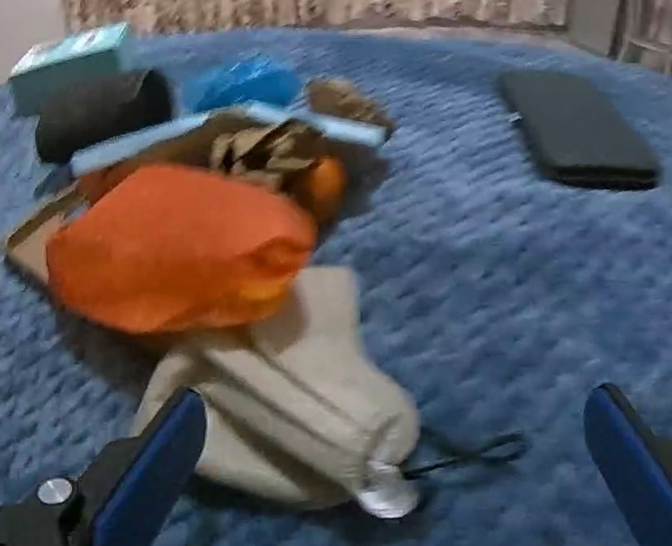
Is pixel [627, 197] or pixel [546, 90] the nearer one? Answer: Pixel [627, 197].
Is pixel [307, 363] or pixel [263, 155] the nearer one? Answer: Pixel [307, 363].
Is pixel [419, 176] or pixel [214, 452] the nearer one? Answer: Pixel [214, 452].
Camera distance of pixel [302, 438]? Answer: 4.9 inches.
